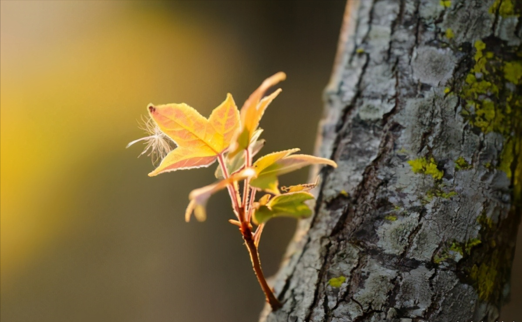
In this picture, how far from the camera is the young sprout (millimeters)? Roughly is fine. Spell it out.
One hundred ninety millimetres.
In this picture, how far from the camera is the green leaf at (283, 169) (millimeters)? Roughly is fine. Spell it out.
One hundred seventy-five millimetres.
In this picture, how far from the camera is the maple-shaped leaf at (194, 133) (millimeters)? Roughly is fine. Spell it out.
One hundred seventy-seven millimetres.
